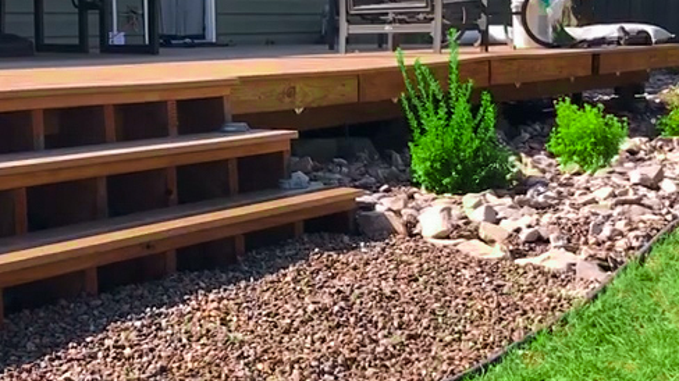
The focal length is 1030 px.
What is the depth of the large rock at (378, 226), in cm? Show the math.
Opposite edges: (356, 226), (403, 223)
True span ≈ 16.2 cm
Span in the image = sqrt((403 - 356)^2 + (226 - 223)^2) = 47 px
Distance = focal length * true span / span in the image = 1030 * 16.2 / 47 = 355.0 cm
